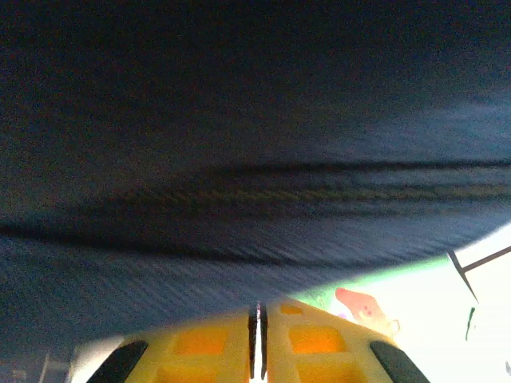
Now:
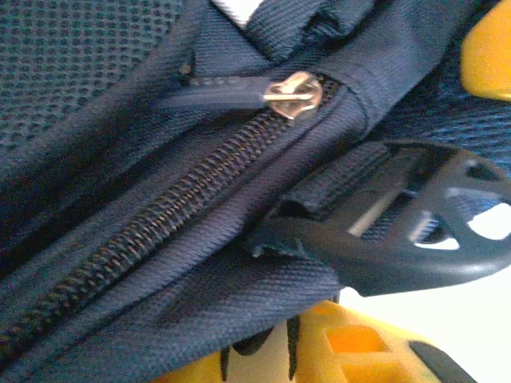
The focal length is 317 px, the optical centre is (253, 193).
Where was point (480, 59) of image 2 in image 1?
out of view
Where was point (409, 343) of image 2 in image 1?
on the gripper
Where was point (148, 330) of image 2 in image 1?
on the gripper
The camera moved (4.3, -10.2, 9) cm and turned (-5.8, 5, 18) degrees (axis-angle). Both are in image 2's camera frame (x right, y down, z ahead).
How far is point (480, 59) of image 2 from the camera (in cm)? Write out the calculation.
In image 1: out of view, so can't triangulate
Estimated depth ≈ 7.0 cm
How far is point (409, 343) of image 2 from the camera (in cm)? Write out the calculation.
In image 1: it moves with the camera, so can't triangulate
Estimated depth ≈ 6.3 cm
